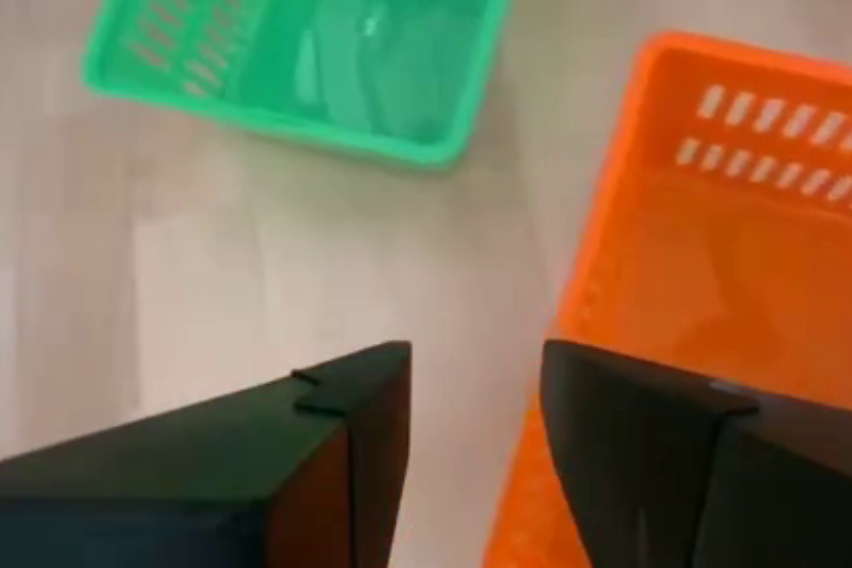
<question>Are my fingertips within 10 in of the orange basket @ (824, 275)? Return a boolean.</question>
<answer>True</answer>
